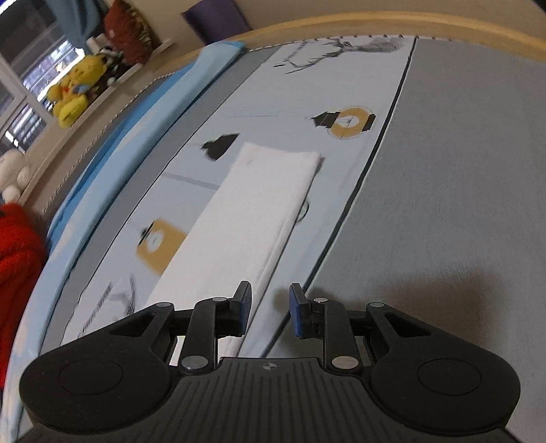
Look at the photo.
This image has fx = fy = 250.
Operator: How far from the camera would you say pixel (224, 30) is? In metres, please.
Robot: 0.807 metres or so.
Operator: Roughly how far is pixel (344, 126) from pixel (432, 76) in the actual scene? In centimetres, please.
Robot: My estimate is 17.4 centimetres.
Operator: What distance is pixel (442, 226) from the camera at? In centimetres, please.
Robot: About 16.9 centimetres from the camera.
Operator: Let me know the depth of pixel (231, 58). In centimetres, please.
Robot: About 55.6 centimetres.
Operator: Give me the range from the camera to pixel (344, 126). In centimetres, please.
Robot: Its depth is about 27.2 centimetres.
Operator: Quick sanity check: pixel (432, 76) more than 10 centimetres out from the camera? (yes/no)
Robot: yes
